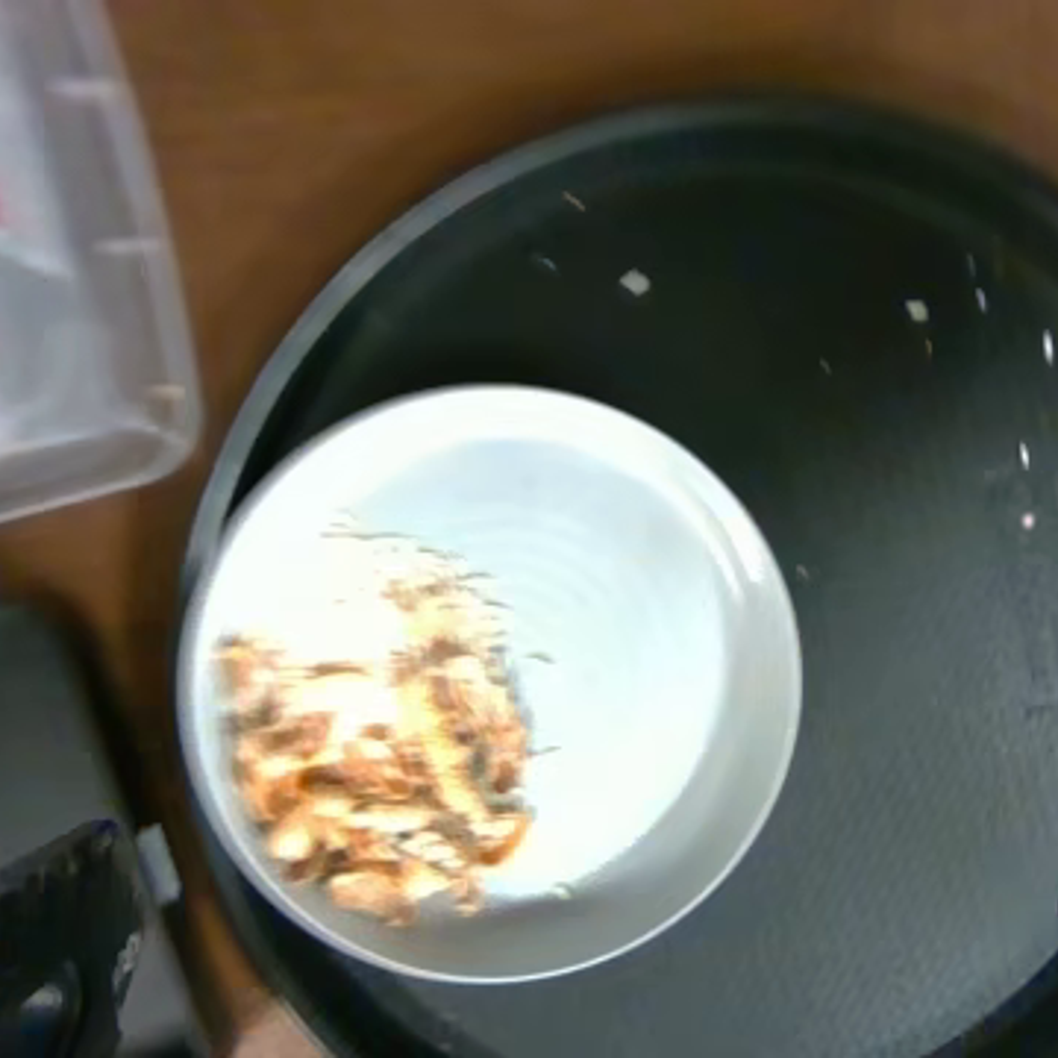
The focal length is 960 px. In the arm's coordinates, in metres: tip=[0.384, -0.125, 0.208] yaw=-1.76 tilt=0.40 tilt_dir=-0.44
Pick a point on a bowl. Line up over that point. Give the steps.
Bowl: at (533, 483)
Going straight down, the gripper lands at: (540, 591)
Offset right in the picture ≈ -0.003 m
Offset up in the picture ≈ 0.035 m
Picture right, in the arm's axes = (cos(yaw), sin(yaw)) = (cos(-1.76), sin(-1.76)) = (-0.188, -0.982)
Picture up, in the arm's axes = (-sin(yaw), cos(yaw)) = (0.982, -0.188)
Move = offset right × picture right + offset up × picture up = -0.003 × (-0.188, -0.982) + 0.035 × (0.982, -0.188) = (0.035, -0.004) m
Target = tip + move = (0.384, -0.125) + (0.035, -0.004) = (0.419, -0.129) m
Distance to move = √(0.035² + (-0.004)²) = 0.035 m
Lined up already (within 0.02 m)? 0.035 ≥ 0.02, so no
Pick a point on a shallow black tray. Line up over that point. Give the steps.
Shallow black tray: at (1003, 495)
Going straight down, the gripper lands at: (540, 591)
Offset right in the picture ≈ 0.158 m
Offset up in the picture ≈ 0.031 m
Picture right, in the arm's axes = (cos(yaw), sin(yaw)) = (cos(-1.76), sin(-1.76)) = (-0.188, -0.982)
Picture up, in the arm's axes = (-sin(yaw), cos(yaw)) = (0.982, -0.188)
Move = offset right × picture right + offset up × picture up = 0.158 × (-0.188, -0.982) + 0.031 × (0.982, -0.188) = (0.001, -0.161) m
Target = tip + move = (0.384, -0.125) + (0.001, -0.161) = (0.385, -0.286) m
Distance to move = √(0.001² + (-0.161)²) = 0.161 m
Lined up already (within 0.02 m)? 0.161 ≥ 0.02, so no
